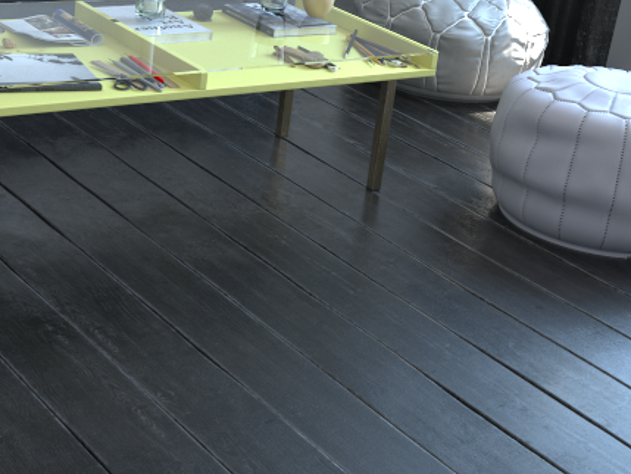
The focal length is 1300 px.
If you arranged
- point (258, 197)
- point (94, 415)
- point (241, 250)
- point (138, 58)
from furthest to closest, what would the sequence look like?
point (138, 58)
point (258, 197)
point (241, 250)
point (94, 415)

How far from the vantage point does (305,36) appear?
37.4 feet

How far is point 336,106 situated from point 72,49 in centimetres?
758

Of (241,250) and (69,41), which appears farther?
(69,41)

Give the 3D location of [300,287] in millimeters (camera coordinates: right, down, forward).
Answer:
(-31, 109, 2846)

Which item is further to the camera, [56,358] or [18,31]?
[18,31]

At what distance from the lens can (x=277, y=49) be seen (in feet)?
36.9

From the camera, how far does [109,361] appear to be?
8.00ft

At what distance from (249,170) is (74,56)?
8023 mm

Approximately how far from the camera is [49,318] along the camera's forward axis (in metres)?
2.57

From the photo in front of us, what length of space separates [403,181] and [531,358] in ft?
3.19

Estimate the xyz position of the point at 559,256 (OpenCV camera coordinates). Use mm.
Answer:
(600, 49, 3168)

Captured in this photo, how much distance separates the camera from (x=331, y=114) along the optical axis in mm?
3994

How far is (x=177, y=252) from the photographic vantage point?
2.93 meters

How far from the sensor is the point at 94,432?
2220mm

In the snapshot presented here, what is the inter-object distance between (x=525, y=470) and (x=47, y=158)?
1629 millimetres

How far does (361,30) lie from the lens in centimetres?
1141

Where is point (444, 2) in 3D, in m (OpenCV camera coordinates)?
(0.42, -0.76, 4.15)

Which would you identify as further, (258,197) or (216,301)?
(258,197)

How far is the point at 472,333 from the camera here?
2.73m

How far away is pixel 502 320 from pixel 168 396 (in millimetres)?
809

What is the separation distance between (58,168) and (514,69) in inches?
64.3

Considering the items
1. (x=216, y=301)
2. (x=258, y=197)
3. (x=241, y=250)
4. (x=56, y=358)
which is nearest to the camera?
(x=56, y=358)
